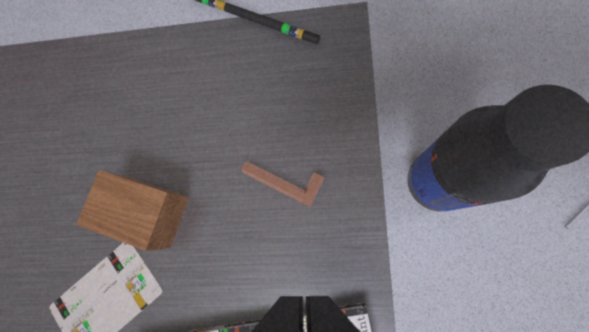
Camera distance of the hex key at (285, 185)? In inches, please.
~10.2 inches
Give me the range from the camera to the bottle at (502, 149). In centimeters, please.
~12.6 centimeters
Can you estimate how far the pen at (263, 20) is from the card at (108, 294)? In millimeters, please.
~263 millimeters
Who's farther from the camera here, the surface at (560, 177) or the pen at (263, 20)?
the pen at (263, 20)
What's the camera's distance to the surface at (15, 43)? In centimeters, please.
~33.4 centimeters
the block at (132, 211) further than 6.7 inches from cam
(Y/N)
Y
